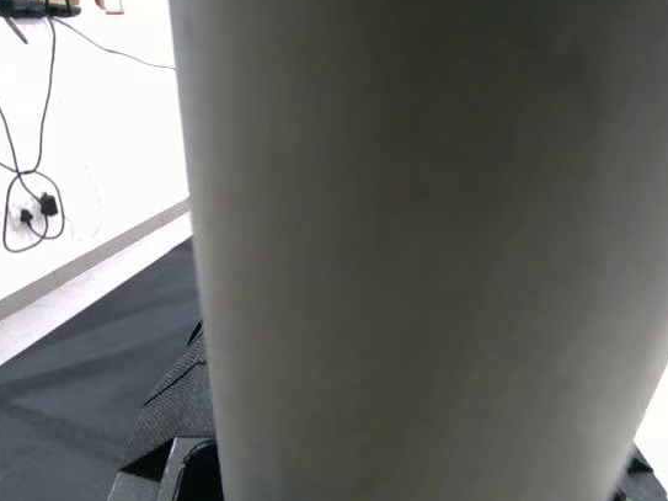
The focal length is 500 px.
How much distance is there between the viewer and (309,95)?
0.145 ft

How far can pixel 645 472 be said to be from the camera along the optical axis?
74 millimetres

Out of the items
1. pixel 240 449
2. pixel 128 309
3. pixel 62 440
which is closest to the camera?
pixel 240 449

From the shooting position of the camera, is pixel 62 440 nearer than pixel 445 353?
No

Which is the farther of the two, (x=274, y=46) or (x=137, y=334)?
(x=137, y=334)

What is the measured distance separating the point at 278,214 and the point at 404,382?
0.84 inches

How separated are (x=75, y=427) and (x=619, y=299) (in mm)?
262

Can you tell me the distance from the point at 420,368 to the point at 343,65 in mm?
30

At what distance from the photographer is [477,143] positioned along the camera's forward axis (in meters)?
0.044

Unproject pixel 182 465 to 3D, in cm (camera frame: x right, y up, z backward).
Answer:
(-2.1, -3.0, -7.0)

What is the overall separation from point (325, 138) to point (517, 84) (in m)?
0.017

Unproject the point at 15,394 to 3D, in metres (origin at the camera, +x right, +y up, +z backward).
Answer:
(-0.171, -0.077, -0.261)

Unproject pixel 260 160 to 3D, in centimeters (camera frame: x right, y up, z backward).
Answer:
(-0.7, 0.9, -4.7)

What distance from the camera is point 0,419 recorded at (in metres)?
0.246

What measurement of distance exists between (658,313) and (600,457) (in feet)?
0.068

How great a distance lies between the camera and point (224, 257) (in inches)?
2.10

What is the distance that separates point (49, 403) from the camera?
25.7 cm

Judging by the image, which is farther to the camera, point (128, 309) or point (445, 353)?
point (128, 309)

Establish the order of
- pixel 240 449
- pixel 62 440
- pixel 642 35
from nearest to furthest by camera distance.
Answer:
pixel 642 35
pixel 240 449
pixel 62 440

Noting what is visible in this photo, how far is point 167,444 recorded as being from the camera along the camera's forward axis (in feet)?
0.234

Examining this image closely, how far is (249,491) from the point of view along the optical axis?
0.067 metres

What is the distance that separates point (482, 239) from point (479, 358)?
12mm

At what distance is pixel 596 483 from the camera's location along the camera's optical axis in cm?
6.5
